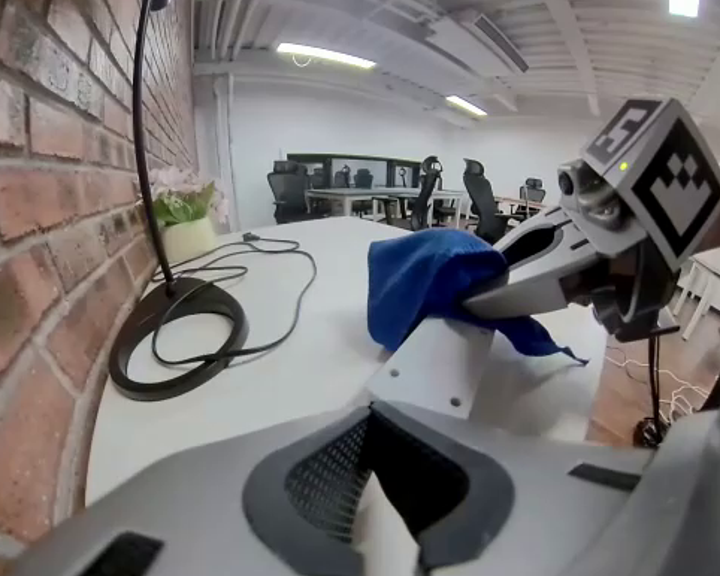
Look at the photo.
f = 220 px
**How far is the spot at pixel [305, 99] from the spot at pixel [430, 90]?
Options: 2.56 m | 4.86 m | 1.35 m**
2.56 m

**Let me know the depth of the power strip seen at [436, 360].
Options: 0.04 m | 0.26 m | 0.14 m | 0.07 m**
0.14 m

**Length of the straight line joining the power strip seen at [436, 360] and the spot at pixel [271, 218]?
Options: 3.85 m | 1.59 m | 2.47 m**
3.85 m

**What's the depth to the spot at pixel [199, 288]?
Options: 0.25 m | 0.36 m | 0.53 m**
0.25 m

**Find the distance between the spot at pixel [396, 167] and the camera.
Options: 9.04 m | 0.99 m | 2.07 m | 4.32 m**
4.32 m

**Which is farther out, the spot at pixel [390, 130] or the spot at pixel [305, 99]?
Options: the spot at pixel [390, 130] | the spot at pixel [305, 99]**
the spot at pixel [390, 130]

**What's the distance from my viewpoint to the spot at pixel [411, 112]?
Options: 4.08 m | 1.84 m | 2.74 m**
4.08 m

**Tell me if the spot at pixel [271, 218] is nearer to the camera than 7 m.
Options: No | Yes**
Yes

